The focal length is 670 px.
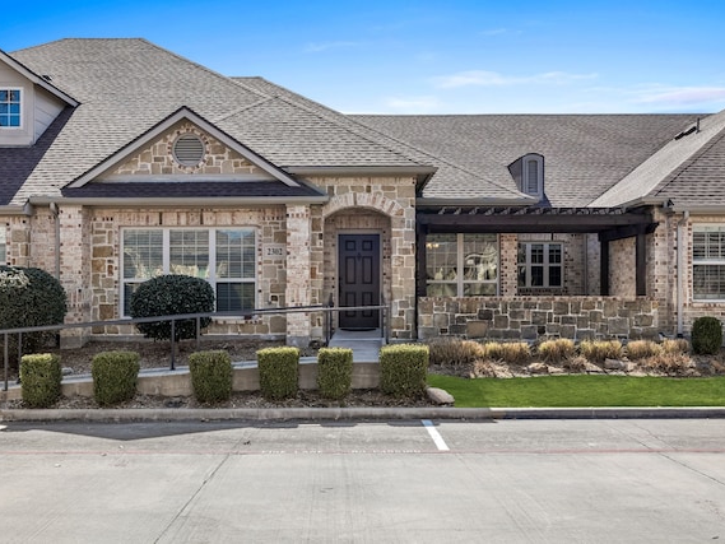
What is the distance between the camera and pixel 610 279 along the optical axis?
19137mm

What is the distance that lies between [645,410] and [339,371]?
4995 millimetres

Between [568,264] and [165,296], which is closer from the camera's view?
[165,296]

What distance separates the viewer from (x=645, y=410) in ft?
34.9

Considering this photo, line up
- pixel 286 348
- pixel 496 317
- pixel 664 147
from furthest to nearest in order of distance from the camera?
pixel 664 147, pixel 496 317, pixel 286 348

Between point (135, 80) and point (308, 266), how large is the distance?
9977 mm

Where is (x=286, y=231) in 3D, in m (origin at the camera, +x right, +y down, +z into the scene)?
(-1.78, -0.95, 15.66)

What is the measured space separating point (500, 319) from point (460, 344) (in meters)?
1.61

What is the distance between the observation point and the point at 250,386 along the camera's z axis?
12.2 m

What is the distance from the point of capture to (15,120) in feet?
58.4

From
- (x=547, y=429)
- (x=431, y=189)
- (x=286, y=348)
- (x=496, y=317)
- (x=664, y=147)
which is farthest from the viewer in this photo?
(x=664, y=147)

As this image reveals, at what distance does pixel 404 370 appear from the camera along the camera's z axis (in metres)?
11.4

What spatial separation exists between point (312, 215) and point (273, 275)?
168 centimetres

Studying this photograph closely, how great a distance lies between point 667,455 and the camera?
8330 mm

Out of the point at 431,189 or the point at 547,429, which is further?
the point at 431,189

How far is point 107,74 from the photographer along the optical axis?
2145 cm

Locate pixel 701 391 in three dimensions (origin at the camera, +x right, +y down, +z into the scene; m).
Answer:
(6.00, 2.12, 11.79)

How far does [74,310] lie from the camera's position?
50.5ft

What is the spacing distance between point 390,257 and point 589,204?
7.01 meters

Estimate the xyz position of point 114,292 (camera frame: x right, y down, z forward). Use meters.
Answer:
(-5.82, 0.48, 15.82)

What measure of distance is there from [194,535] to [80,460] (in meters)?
3.33

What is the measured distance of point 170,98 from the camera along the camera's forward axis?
19.9 meters

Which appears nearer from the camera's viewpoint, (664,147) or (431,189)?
(431,189)
